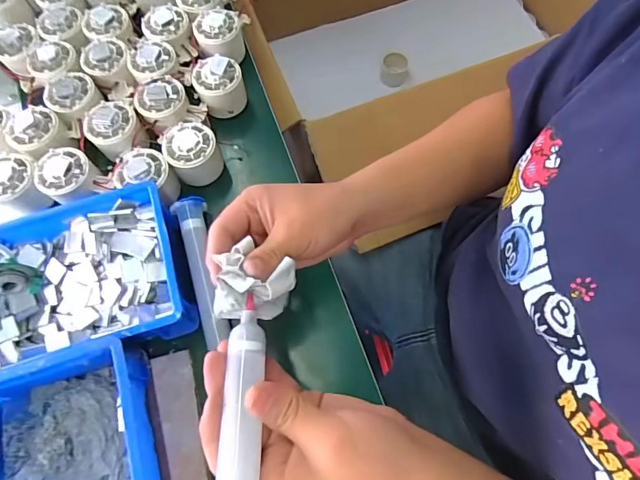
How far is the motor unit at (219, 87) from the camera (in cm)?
48.8
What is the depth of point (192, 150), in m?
0.435
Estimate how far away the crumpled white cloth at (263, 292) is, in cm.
30.3
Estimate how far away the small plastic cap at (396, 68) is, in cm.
89.2
